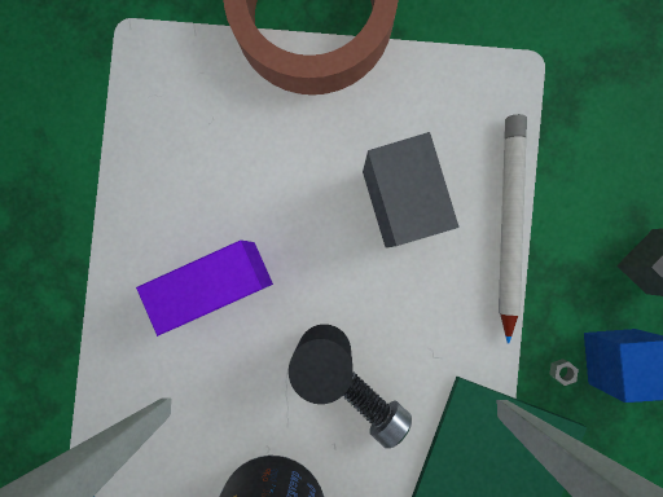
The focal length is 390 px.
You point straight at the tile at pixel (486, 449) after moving 93 millimeters right and 69 millimeters down.
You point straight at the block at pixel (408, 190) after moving 38 millimeters right and 81 millimeters up.
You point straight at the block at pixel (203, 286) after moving 71 millimeters left and 32 millimeters up.
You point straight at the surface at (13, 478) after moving 206 millimeters left and 94 millimeters down.
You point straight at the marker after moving 107 millimeters right and 69 millimeters up.
